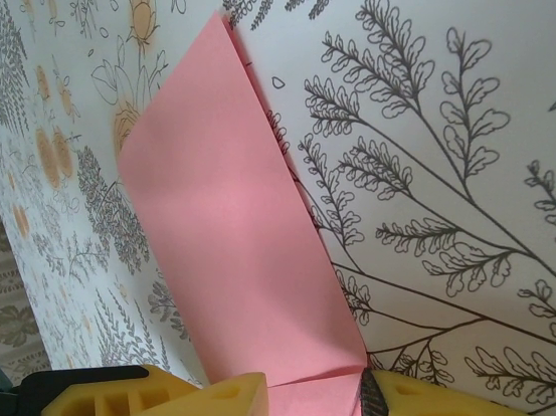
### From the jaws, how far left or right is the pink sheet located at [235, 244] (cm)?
Left 2.5 centimeters.

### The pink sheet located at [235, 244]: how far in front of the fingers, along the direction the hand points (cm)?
3.8 centimeters.

